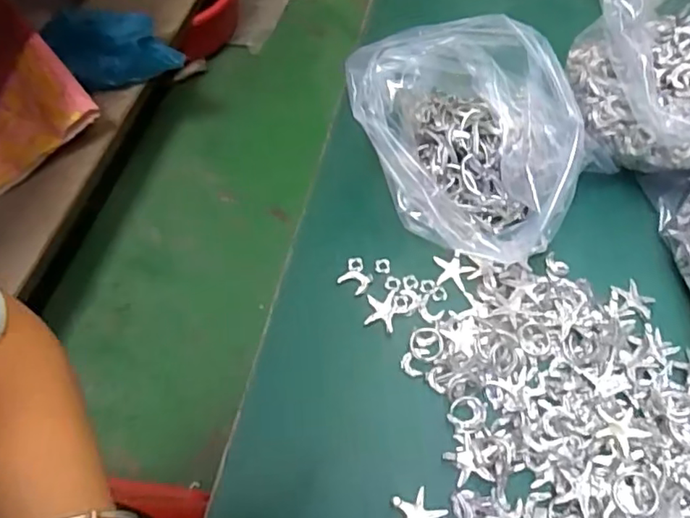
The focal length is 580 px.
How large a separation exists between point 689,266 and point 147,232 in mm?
1051

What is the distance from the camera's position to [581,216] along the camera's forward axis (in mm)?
399

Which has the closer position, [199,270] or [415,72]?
[415,72]

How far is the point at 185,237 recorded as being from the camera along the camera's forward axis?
1207 millimetres

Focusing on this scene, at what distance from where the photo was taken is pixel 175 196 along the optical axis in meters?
1.23

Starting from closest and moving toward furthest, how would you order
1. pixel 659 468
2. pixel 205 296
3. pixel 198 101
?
pixel 659 468 < pixel 205 296 < pixel 198 101

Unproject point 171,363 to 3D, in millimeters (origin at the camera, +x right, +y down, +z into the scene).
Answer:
(-314, 189, 1085)

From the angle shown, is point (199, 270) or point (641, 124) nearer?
point (641, 124)

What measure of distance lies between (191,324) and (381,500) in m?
0.86

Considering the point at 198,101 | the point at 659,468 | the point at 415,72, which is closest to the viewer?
the point at 659,468

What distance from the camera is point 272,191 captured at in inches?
49.04

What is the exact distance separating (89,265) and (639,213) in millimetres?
1052

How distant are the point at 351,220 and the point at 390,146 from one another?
6.7 cm

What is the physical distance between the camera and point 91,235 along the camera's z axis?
1196 millimetres

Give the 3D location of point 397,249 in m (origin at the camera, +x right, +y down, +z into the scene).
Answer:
(0.036, -0.007, 0.390)

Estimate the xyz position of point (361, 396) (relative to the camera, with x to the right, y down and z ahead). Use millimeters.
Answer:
(10, 82, 348)

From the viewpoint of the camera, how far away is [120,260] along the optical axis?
1.18 m

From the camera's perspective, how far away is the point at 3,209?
1037mm

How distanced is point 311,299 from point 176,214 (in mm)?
917

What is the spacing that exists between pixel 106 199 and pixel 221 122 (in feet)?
0.96

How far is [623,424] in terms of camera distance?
1.041 ft

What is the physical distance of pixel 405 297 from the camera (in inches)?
14.61

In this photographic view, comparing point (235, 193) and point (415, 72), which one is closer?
point (415, 72)
